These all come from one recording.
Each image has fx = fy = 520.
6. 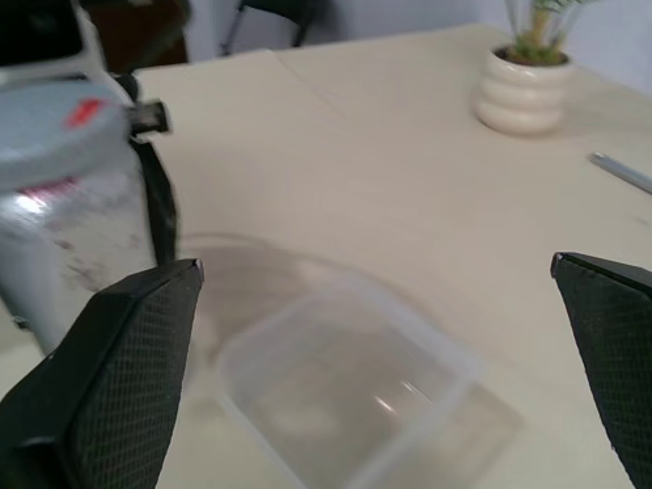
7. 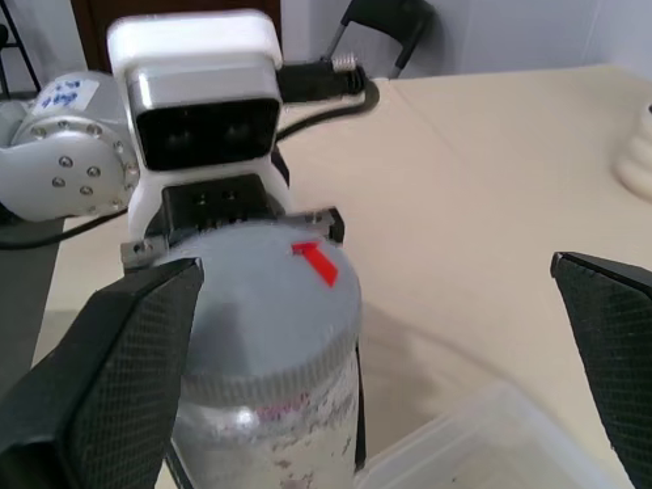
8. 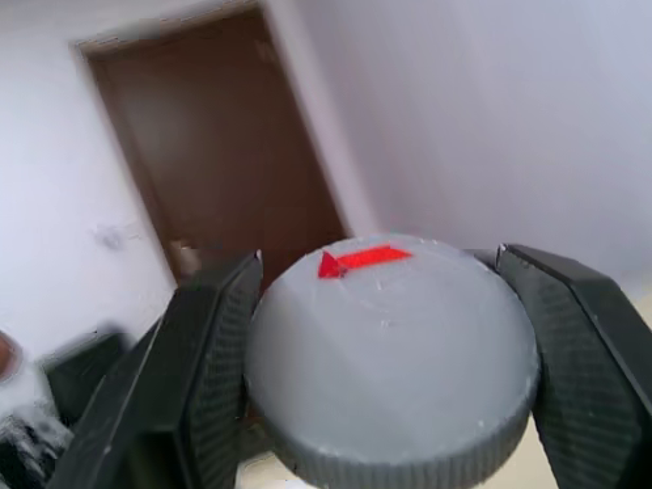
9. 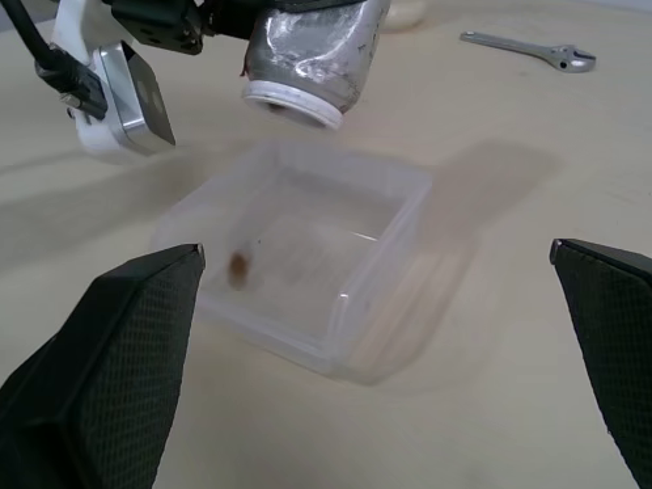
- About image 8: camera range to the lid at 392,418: 7.3 cm
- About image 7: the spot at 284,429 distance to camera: 10.5 cm
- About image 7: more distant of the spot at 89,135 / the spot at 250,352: the spot at 89,135
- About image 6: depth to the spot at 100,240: 15.3 cm
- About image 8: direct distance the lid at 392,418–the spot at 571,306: 3.0 cm
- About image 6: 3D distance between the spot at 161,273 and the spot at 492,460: 23.1 cm
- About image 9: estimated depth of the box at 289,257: 27.2 cm
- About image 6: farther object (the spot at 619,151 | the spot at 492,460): the spot at 619,151
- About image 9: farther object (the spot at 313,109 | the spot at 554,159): the spot at 554,159
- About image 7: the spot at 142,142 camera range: 15.1 cm
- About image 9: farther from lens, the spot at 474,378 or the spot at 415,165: the spot at 415,165
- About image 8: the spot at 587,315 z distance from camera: 6.9 cm
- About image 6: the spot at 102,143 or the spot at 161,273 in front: the spot at 161,273
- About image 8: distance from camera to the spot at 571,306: 7.3 cm
